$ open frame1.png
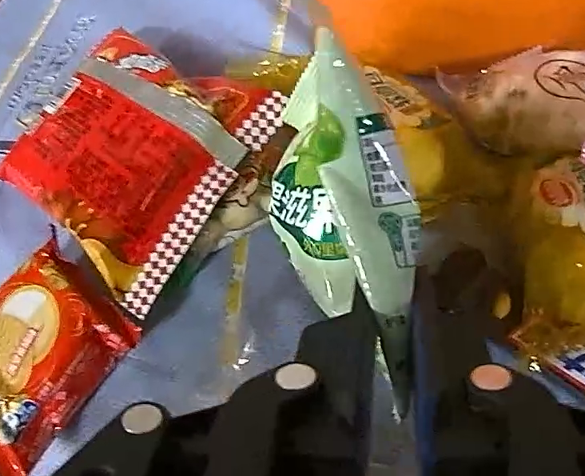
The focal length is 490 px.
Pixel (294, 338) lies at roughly 7.0 inches from the camera.
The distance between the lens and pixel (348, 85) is 3.9 inches.
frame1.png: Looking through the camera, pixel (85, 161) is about 6.8 inches away.
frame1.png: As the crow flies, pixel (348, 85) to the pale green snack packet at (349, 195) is 0.9 inches.
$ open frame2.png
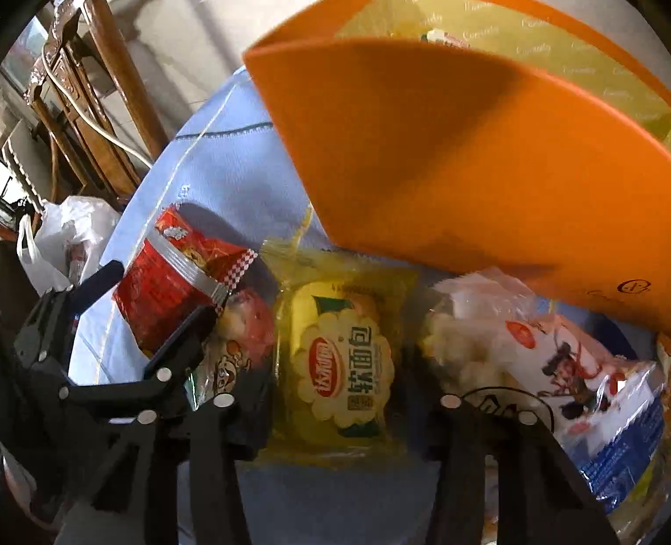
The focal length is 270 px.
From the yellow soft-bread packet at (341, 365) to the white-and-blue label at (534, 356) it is 2.8 inches.
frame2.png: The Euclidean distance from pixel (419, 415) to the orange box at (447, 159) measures 3.1 inches.
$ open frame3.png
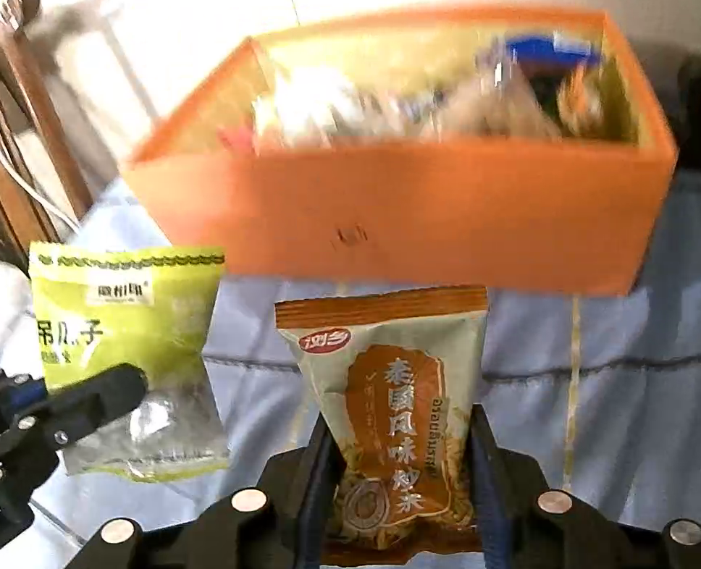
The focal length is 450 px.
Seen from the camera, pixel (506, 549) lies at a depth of 2.5 inches.
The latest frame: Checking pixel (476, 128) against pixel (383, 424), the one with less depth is pixel (383, 424).
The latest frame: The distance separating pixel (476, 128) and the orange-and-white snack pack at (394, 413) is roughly 8.4 inches.
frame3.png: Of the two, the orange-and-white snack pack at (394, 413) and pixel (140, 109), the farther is pixel (140, 109).
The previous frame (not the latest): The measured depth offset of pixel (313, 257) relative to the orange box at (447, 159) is 1.8 inches.
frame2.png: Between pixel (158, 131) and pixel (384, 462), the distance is 15.8 inches.
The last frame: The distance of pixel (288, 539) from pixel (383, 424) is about 1.3 inches.
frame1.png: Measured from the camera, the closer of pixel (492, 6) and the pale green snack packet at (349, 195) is the pale green snack packet at (349, 195).
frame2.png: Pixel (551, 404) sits 2.5 inches from the camera.
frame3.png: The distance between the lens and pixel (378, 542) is 3.6 inches.
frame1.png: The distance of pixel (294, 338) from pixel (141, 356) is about 2.2 inches.
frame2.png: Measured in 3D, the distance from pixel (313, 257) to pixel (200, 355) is 2.5 inches.
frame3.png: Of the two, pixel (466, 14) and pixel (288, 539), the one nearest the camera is pixel (288, 539).
